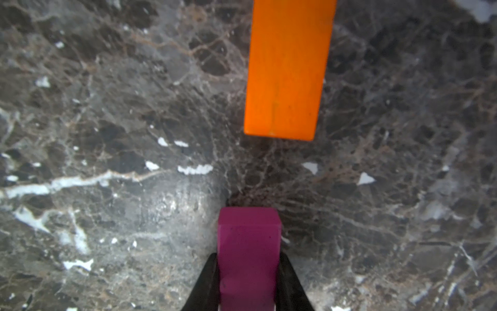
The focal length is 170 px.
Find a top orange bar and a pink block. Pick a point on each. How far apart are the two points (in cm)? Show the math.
Top orange bar: pixel (292, 25), depth ~ 6.2 cm
Pink block: pixel (249, 227), depth ~ 7.7 cm
Difference in the image plane ~ 7.4 cm
Depth difference = 7.7 - 6.2 = 1.5 cm
Distance = sqrt(difference in the image plane**2 + depth difference**2) = sqrt(7.4**2 + 1.5**2) = 7.6 cm
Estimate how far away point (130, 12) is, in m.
0.074
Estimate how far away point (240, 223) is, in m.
0.078
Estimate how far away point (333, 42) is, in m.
0.075
